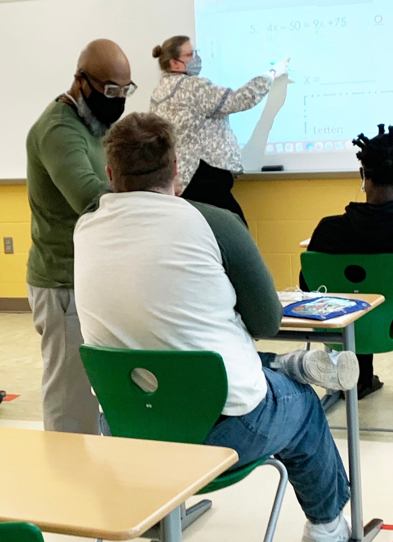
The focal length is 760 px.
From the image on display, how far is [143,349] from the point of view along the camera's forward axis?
1595 mm

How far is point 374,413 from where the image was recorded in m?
3.22

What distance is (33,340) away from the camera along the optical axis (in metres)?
4.88

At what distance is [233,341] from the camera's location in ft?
5.44

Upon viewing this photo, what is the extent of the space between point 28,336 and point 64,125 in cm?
299

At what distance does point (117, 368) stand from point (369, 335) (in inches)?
61.7

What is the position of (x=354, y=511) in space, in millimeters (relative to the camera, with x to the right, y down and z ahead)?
(432, 657, 2080)

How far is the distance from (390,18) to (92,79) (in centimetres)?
277

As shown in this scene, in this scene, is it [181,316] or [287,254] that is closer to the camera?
[181,316]

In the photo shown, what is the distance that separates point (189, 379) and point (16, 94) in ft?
14.1

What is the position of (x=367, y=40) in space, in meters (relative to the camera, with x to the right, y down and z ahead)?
(1.02, -1.37, 4.54)

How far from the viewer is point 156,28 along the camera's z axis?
4.99m

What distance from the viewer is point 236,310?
173 centimetres

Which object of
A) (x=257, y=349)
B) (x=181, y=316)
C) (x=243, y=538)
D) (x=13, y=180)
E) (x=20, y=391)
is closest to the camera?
(x=181, y=316)

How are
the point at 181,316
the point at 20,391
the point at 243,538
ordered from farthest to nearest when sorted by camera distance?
the point at 20,391 → the point at 243,538 → the point at 181,316

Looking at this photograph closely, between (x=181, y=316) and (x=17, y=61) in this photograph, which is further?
(x=17, y=61)

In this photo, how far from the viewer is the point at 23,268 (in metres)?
5.66

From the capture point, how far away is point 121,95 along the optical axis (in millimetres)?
2297

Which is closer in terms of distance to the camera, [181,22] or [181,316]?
[181,316]

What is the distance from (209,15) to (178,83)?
30.6 inches

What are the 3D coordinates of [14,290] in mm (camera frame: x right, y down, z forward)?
(-1376, 147, 5758)

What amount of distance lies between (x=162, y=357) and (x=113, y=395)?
20cm

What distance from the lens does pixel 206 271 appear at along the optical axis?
5.23ft
